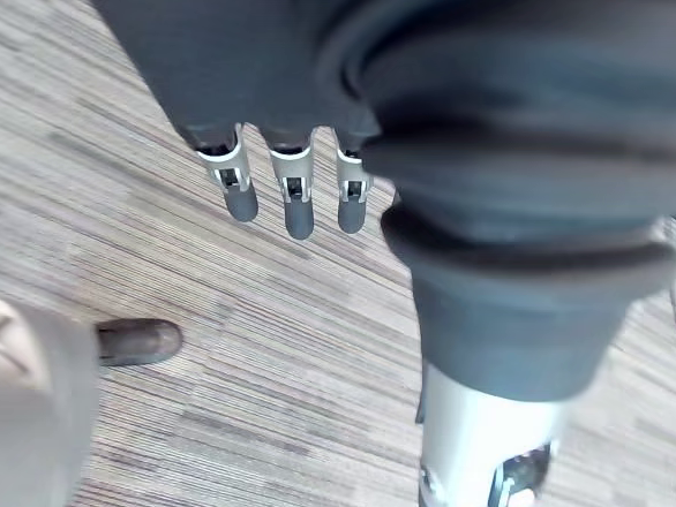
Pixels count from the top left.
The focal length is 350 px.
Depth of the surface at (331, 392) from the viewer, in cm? 53.6
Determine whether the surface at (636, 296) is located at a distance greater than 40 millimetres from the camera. Yes
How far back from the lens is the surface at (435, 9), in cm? 5.6
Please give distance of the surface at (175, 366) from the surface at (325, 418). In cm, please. 23.4
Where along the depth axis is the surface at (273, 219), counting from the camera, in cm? 55.9
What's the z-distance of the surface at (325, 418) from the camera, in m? 0.526
